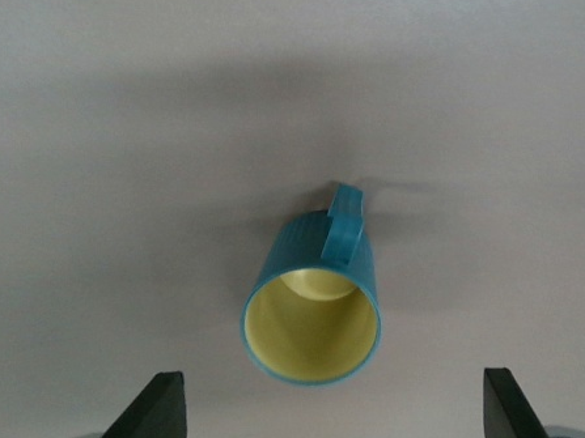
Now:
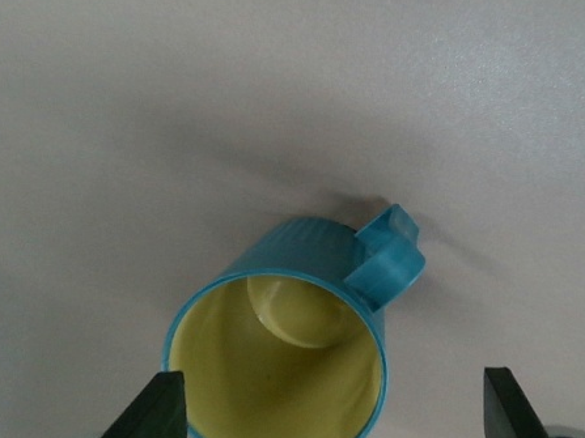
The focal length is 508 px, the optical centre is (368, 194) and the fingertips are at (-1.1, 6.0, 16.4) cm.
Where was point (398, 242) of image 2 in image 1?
[340, 218]
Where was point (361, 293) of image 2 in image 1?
[335, 259]
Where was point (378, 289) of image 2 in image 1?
[342, 251]
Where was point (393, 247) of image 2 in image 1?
[338, 223]
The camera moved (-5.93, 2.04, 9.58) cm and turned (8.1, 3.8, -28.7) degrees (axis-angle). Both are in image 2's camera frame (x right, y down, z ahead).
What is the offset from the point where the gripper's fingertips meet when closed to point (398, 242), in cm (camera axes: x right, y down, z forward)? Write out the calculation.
Same point in image 1: (340, 218)
Lens distortion: small
Corrected for the turn = (340, 218) rotated by (-8.1, -3.8, 28.7) degrees = (281, 263)
Disparity in x = 281 - 398 = -117 px
Pixels from centre = 281 - 368 = -87 px
Depth = (focal length * move right - pixels from centre * move ahead) / disparity = (508 * (-5.93) - (-87) * 9.58) / (-117) = (-3012.44 - (-833.46)) / (-117) = -2178.98 / (-117) = 18.6 cm
Right of the camera = (x - centre x) * depth / focal length = (398 - 368) * 18.6 / 508 = 1.1 cm
Down from the camera = (y - centre y) * depth / focal length = (242 - 194) * 18.6 / 508 = 1.8 cm
Offset = (right, down, depth) - fingertips = (1.1, 1.8, 18.6) - (-1.1, 6.0, 16.4) = (2.2, -4.2, 2.2) cm
Is that point where the fingertips would close? no
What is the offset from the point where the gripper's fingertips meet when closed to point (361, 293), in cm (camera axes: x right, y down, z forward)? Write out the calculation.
Same point in image 1: (335, 259)
Lens distortion: small
Corrected for the turn = (335, 259) rotated by (-8.1, -3.8, 28.7) degrees = (255, 298)
Disparity in x = 255 - 361 = -106 px
Pixels from centre = 255 - 368 = -113 px
Depth = (focal length * move right - pixels from centre * move ahead) / disparity = (508 * (-5.93) - (-113) * 9.58) / (-106) = (-3012.44 - (-1082.54)) / (-106) = -1929.9 / (-106) = 18.2 cm
Right of the camera = (x - centre x) * depth / focal length = (361 - 368) * 18.2 / 508 = -0.3 cm
Down from the camera = (y - centre y) * depth / focal length = (293 - 194) * 18.2 / 508 = 3.5 cm
Offset = (right, down, depth) - fingertips = (-0.3, 3.5, 18.2) - (-1.1, 6.0, 16.4) = (0.8, -2.5, 1.8) cm
Is that point where the fingertips would close? no
